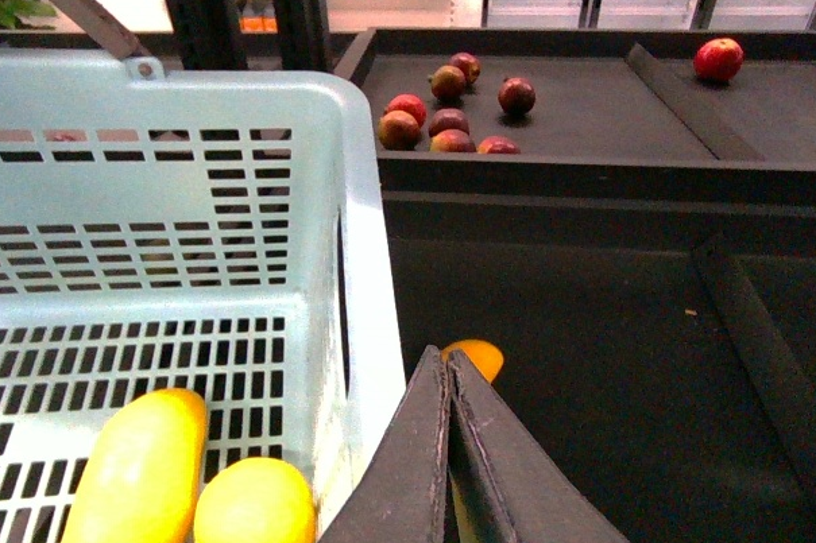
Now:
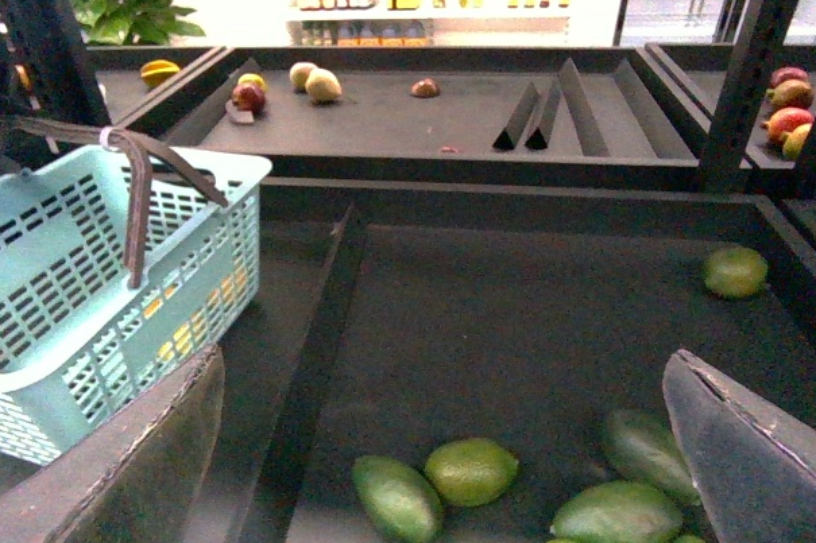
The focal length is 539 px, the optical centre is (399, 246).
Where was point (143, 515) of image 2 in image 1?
on the gripper
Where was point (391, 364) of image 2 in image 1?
hidden
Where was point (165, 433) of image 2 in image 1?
on the gripper
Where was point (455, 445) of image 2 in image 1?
hidden
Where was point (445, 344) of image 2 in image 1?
hidden
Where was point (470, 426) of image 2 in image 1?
hidden
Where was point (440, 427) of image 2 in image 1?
hidden
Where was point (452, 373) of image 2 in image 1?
hidden
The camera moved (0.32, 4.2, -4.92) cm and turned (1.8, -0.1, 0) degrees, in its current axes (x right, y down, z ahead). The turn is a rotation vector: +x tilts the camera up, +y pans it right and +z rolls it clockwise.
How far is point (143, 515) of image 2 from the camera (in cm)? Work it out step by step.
In image 1: it moves with the camera, so can't triangulate
Estimated depth ~ 7.4 cm
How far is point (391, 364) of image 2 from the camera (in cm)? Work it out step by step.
In image 1: hidden, so can't triangulate
Estimated depth ~ 65.0 cm
